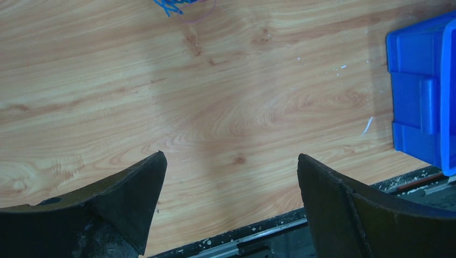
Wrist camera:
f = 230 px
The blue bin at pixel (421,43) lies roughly 29.3 cm from the fingertips.
